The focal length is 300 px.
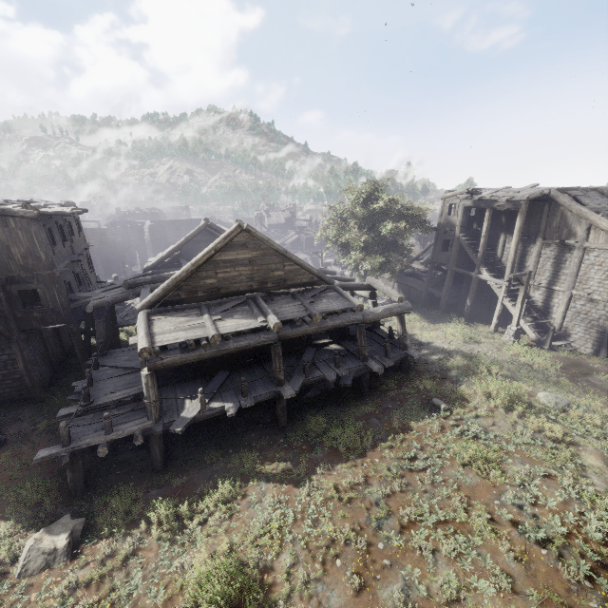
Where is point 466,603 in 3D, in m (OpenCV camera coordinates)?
(3.28, 6.04, 6.13)

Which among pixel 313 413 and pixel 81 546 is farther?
pixel 313 413

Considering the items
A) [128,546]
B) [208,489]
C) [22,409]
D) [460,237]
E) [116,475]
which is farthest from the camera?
[460,237]

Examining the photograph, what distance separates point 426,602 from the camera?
20.5 ft

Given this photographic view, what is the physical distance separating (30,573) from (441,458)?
11513 mm

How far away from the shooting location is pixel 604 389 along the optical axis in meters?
14.1

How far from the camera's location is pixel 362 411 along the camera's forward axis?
12953 mm

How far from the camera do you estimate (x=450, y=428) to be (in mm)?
10961

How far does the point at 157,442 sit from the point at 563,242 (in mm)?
24610

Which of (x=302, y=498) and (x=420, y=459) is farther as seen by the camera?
(x=420, y=459)

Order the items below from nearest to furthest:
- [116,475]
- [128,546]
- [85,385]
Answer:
1. [128,546]
2. [116,475]
3. [85,385]

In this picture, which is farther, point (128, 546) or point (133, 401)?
point (133, 401)

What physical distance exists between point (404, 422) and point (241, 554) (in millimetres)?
7008

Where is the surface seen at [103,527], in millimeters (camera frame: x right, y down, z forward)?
(-5670, 6313, 8578)

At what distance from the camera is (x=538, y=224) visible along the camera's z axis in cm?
2045

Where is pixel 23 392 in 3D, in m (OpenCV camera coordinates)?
(-13.86, 4.39, 15.01)

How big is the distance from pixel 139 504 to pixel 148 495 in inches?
31.5

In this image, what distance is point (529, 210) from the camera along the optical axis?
20828 mm

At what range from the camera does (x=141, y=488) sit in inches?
391

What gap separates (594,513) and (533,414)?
4.03 metres

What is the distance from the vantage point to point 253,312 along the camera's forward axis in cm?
1226

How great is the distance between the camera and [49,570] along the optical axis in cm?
758

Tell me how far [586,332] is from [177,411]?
2330 cm
